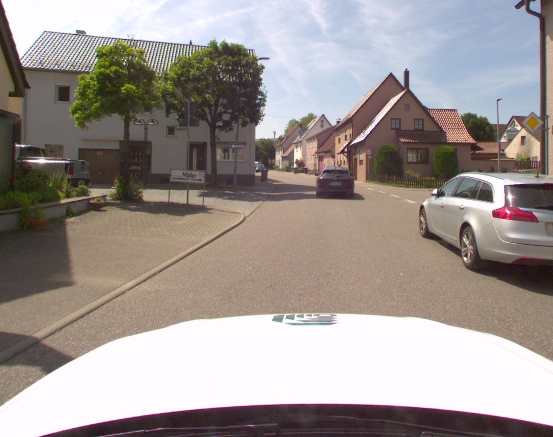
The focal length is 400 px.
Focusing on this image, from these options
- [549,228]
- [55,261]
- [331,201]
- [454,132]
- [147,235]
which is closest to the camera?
[549,228]

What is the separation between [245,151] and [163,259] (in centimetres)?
1967

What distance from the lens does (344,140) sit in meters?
43.6

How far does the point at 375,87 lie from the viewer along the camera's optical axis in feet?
139

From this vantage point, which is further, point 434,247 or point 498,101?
point 498,101

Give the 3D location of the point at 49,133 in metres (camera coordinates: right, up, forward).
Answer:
(-13.02, 4.89, 23.20)

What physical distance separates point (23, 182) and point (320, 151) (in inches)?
1946

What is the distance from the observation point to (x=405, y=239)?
27.4 feet

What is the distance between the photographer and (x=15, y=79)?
473 inches

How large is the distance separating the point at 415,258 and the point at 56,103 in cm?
2347

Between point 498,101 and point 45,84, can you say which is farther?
point 498,101

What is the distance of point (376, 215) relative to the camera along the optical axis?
1200cm

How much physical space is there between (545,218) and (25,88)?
14.2m

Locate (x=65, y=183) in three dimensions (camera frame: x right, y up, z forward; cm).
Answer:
(-637, 111, 1239)

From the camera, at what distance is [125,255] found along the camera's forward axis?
6839 millimetres

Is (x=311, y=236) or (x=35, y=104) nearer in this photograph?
(x=311, y=236)

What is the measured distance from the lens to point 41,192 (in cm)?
1045

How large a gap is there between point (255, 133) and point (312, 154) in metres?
39.1

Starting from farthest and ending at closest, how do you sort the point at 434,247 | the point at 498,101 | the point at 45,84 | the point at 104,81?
1. the point at 498,101
2. the point at 45,84
3. the point at 104,81
4. the point at 434,247

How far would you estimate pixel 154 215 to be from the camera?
1160cm

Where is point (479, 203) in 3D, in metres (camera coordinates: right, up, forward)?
(3.10, 0.22, 5.87)

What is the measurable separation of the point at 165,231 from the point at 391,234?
507cm

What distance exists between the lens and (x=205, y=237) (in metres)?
8.69
